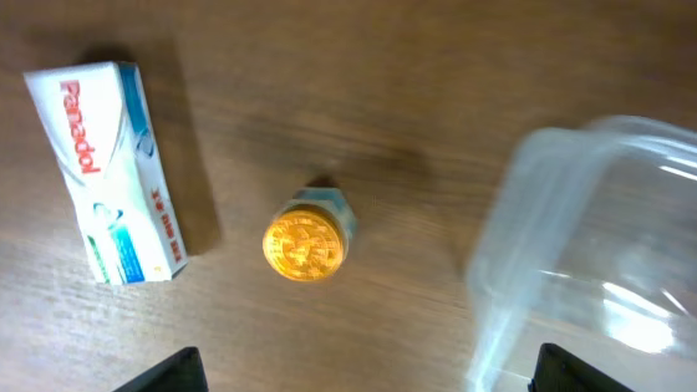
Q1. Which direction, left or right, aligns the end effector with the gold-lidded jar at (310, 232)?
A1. left

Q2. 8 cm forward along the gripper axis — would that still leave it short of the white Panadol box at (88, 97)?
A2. yes

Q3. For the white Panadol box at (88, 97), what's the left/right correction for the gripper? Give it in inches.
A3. 5.8 to the left

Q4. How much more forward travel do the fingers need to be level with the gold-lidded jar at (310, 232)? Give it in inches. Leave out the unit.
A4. 4.1

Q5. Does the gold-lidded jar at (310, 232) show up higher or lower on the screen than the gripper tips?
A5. higher

